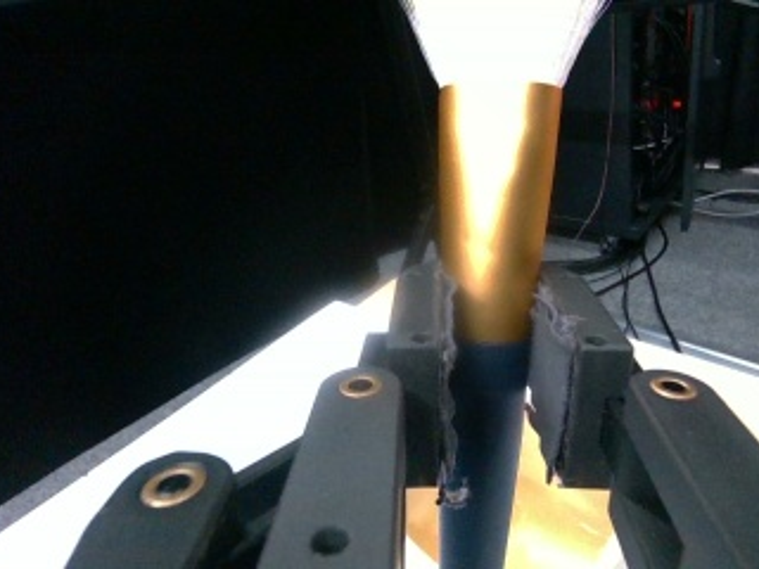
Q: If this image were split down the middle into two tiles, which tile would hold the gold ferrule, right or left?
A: right
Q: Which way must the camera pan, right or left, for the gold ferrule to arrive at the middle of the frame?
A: right
